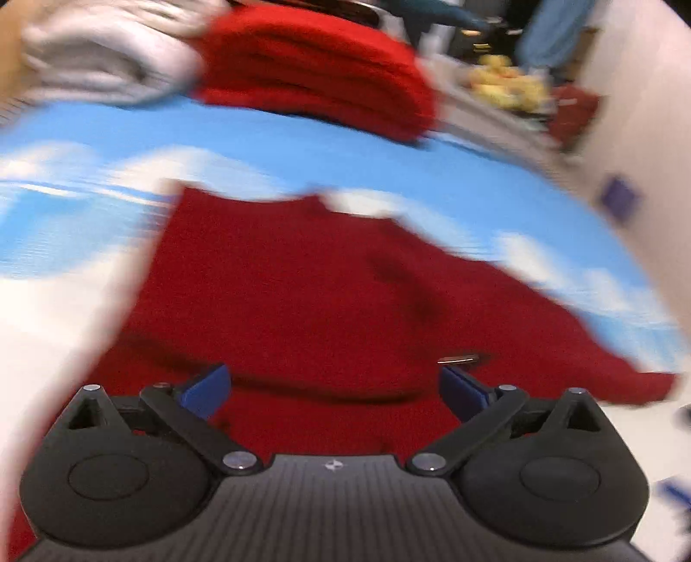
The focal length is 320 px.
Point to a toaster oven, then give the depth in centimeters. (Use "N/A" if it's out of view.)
N/A
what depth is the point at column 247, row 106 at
approx. 61 cm
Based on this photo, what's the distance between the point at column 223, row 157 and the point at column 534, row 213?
approx. 70 cm
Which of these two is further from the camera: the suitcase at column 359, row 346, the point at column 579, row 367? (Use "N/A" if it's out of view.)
N/A
